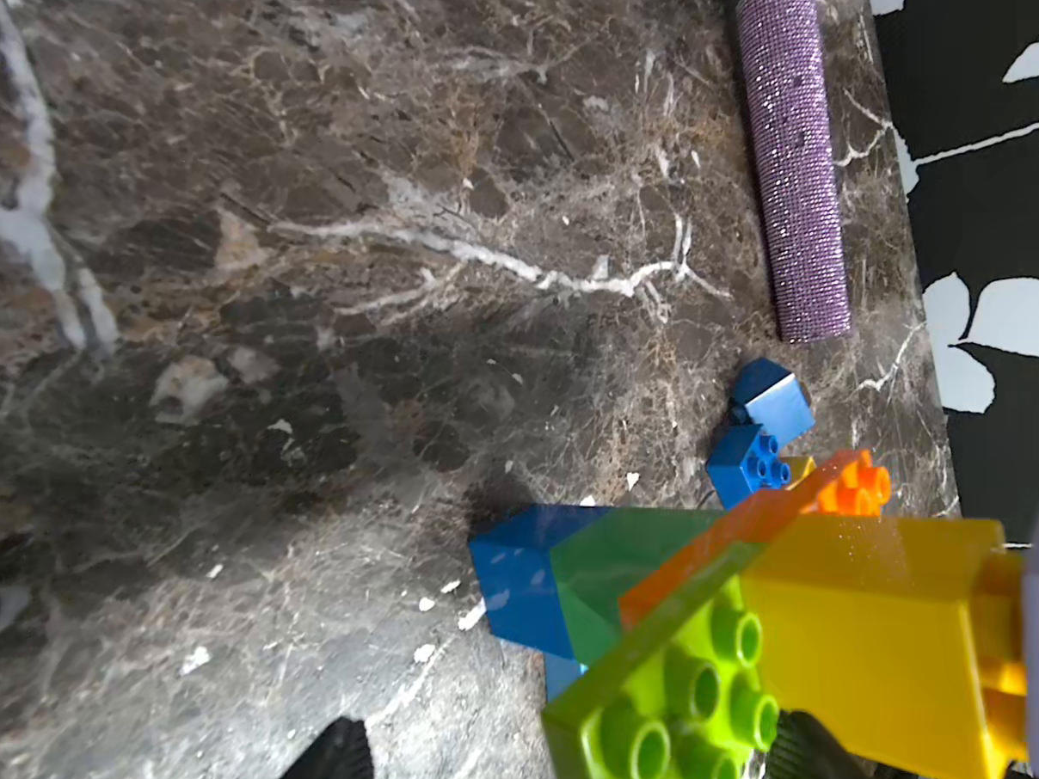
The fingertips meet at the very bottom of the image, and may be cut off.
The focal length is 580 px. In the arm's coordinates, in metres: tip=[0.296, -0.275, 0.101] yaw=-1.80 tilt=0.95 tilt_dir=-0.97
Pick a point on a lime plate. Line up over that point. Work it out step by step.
Lime plate: at (662, 739)
Spot straight below the gripper: (562, 737)
Error right in the image ≈ 0.009 m
Error up in the image ≈ 0.001 m
Image right, in the arm's axes = (cos(yaw), sin(yaw)) = (cos(-1.80), sin(-1.80)) = (-0.227, -0.974)
Image up, in the arm's axes = (-sin(yaw), cos(yaw)) = (0.974, -0.227)
Move = error right · image right + error up · image up = 0.009 · (-0.227, -0.974) + 0.001 · (0.974, -0.227) = (-0.001, -0.009) m
Target = tip + move = (0.296, -0.275) + (-0.001, -0.009) = (0.295, -0.284) m
Distance to move = √((-0.001)² + (-0.009)²) = 0.009 m
Already lined up (within 0.02 m)? 0.009 < 0.02, so yes
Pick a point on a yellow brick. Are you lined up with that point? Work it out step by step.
Yellow brick: at (876, 634)
Spot straight below the gripper: (562, 737)
Error right in the image ≈ 0.039 m
Error up in the image ≈ 0.014 m
Image right, in the arm's axes = (cos(yaw), sin(yaw)) = (cos(-1.80), sin(-1.80)) = (-0.227, -0.974)
Image up, in the arm's axes = (-sin(yaw), cos(yaw)) = (0.974, -0.227)
Move = error right · image right + error up · image up = 0.039 · (-0.227, -0.974) + 0.014 · (0.974, -0.227) = (0.005, -0.041) m
Target = tip + move = (0.296, -0.275) + (0.005, -0.041) = (0.301, -0.316) m
Distance to move = √(0.005² + (-0.041)²) = 0.041 m
Lined up (within 0.02 m)? 0.041 ≥ 0.02, so no
